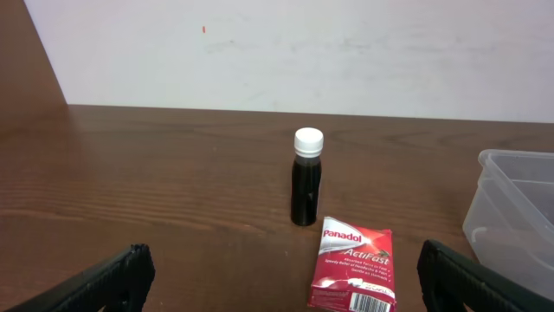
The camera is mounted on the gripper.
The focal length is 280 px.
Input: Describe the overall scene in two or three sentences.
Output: A brown wood-grain surface holds a dark bottle with a white top and a red Panadol packet. Part of a translucent plastic container is visible at the right, and a pale wall stands behind. The dark tips of the gripper show at the bottom of the view.
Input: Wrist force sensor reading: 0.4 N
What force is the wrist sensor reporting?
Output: The wrist sensor is reporting a force of 0.4 N.
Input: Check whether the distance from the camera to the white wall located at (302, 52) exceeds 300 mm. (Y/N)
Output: Y
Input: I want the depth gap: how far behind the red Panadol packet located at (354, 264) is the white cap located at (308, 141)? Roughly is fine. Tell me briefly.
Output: 38 mm farther.
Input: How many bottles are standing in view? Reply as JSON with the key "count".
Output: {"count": 1}
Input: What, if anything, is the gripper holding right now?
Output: Nothing
